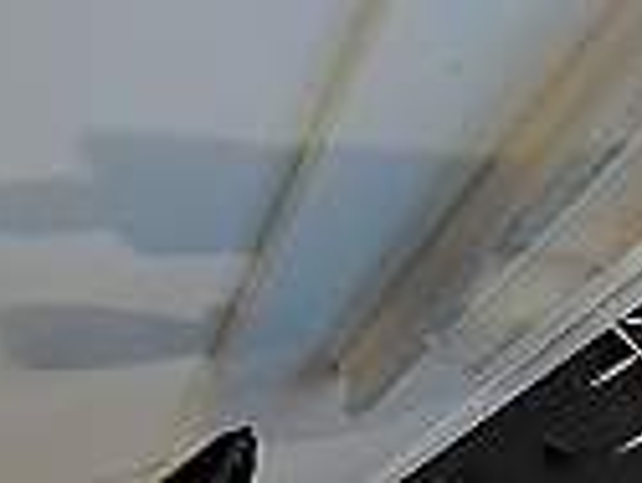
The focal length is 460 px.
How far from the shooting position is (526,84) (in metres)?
0.14

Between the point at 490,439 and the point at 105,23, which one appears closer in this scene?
the point at 105,23

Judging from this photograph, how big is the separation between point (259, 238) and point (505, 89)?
0.284ft

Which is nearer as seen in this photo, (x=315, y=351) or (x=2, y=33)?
(x=2, y=33)

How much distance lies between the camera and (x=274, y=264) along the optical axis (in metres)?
0.16

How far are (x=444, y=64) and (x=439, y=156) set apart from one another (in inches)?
1.33

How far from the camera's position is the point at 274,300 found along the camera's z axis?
0.572 ft

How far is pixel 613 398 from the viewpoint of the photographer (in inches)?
66.06

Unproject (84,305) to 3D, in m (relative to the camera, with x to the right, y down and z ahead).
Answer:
(-0.068, 0.019, 0.131)

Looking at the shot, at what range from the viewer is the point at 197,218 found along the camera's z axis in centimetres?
12.5

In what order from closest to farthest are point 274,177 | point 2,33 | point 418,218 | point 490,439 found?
1. point 2,33
2. point 274,177
3. point 418,218
4. point 490,439

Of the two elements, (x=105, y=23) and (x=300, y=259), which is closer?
(x=105, y=23)

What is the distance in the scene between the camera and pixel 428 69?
12.1 centimetres

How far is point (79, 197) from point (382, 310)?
0.470 feet

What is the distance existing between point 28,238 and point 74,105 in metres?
0.04

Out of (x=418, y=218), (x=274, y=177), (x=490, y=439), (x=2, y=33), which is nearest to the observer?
(x=2, y=33)

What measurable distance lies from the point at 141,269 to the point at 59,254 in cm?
2.2

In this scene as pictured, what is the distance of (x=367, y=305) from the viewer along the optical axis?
0.688 feet

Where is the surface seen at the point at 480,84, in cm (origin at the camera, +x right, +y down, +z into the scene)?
(4.5, -4.5, 13.3)

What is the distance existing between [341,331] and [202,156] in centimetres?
13.4

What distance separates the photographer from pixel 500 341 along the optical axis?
242 millimetres

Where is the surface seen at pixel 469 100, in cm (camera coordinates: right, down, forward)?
(4.3, -4.1, 13.6)

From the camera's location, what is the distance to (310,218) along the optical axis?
147 mm
